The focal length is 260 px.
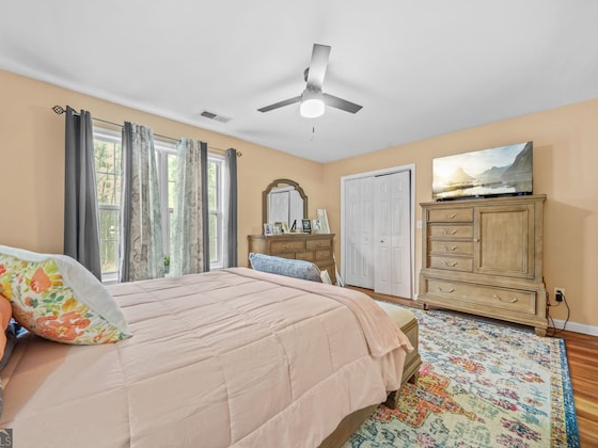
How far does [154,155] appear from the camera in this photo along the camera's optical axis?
9.36 feet

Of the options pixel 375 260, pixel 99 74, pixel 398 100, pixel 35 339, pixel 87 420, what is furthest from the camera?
pixel 375 260

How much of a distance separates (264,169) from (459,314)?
3.45 meters

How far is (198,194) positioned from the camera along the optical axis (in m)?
3.20

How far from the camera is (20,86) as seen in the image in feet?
7.03

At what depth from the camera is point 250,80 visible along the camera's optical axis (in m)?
2.34

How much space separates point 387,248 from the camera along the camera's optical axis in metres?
4.50

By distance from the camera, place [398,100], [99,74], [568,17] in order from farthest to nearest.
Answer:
[398,100] → [99,74] → [568,17]

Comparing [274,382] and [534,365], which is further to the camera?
[534,365]

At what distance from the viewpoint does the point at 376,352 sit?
1424 millimetres

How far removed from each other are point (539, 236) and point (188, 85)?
3879 millimetres

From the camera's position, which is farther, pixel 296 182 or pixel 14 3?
pixel 296 182

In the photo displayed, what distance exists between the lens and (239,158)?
3.85 m

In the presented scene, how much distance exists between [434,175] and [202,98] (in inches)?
125

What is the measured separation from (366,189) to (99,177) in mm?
3968

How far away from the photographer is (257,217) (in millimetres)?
4095

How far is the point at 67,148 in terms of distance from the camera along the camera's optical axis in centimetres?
230

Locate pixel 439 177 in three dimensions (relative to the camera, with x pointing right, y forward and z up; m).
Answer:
(1.93, 3.68, 0.65)

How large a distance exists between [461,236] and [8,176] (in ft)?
15.5

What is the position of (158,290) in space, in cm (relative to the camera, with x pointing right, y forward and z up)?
(-98, 174, -46)

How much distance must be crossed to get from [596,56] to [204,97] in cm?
335

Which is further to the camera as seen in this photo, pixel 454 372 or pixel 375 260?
pixel 375 260

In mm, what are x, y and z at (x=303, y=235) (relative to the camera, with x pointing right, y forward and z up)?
(64, 4185, -180)
